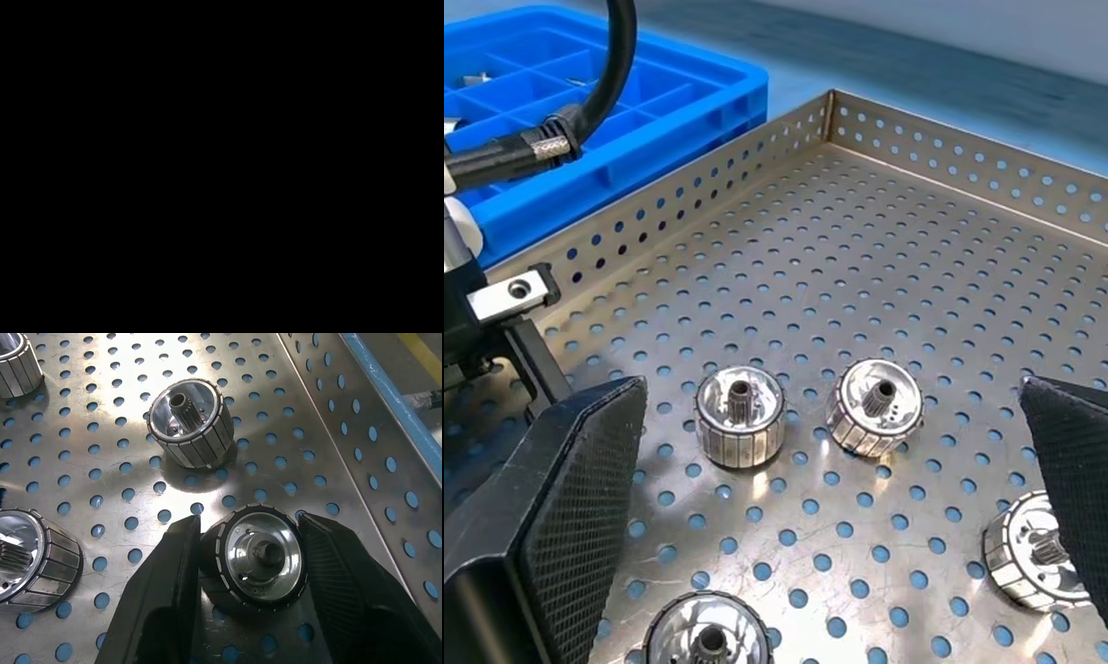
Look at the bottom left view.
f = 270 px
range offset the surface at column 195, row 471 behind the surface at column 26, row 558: 35 mm
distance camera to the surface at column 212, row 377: 159 mm
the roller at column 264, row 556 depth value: 88 mm
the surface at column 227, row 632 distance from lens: 100 mm
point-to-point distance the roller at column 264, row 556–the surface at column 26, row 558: 85 mm
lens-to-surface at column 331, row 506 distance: 124 mm
